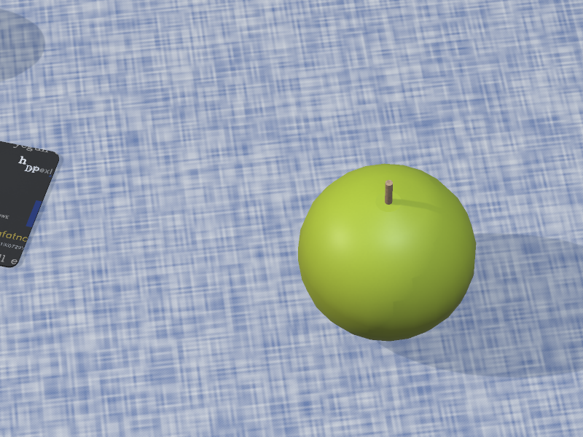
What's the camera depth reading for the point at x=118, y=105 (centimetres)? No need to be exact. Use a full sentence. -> The image puts the point at x=118, y=105 at a depth of 99 centimetres.
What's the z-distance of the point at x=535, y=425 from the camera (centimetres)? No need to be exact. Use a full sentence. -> Seen from the camera, the point at x=535, y=425 lies at a depth of 90 centimetres.
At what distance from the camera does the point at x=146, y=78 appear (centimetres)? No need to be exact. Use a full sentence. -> Looking through the camera, the point at x=146, y=78 is about 99 centimetres away.
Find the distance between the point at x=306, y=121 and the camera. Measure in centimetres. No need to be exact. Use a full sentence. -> The range from the camera to the point at x=306, y=121 is 98 centimetres.
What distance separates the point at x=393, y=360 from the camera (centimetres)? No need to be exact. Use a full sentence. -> Seen from the camera, the point at x=393, y=360 lies at a depth of 91 centimetres.
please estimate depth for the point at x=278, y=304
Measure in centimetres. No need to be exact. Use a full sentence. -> The camera is separated from the point at x=278, y=304 by 93 centimetres.
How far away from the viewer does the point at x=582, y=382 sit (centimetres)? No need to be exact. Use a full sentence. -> Looking through the camera, the point at x=582, y=382 is about 91 centimetres away.
